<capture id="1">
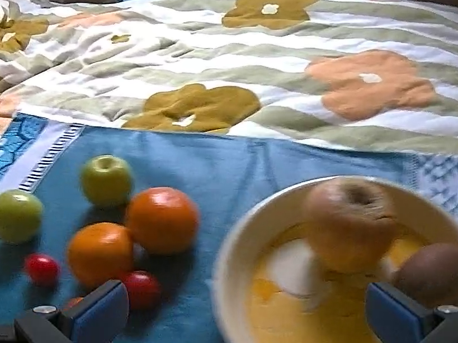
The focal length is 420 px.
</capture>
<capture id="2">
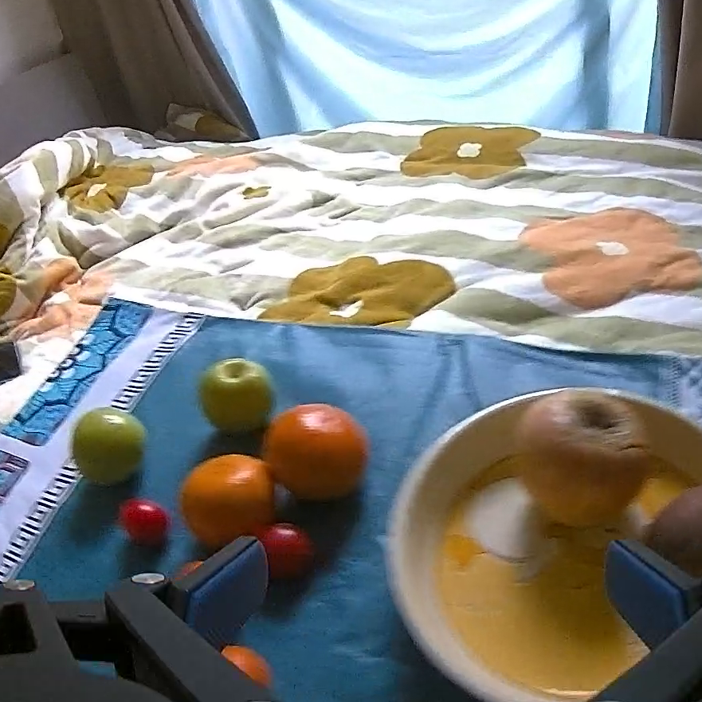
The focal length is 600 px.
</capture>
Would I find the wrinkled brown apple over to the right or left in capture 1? right
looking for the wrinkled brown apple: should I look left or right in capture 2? right
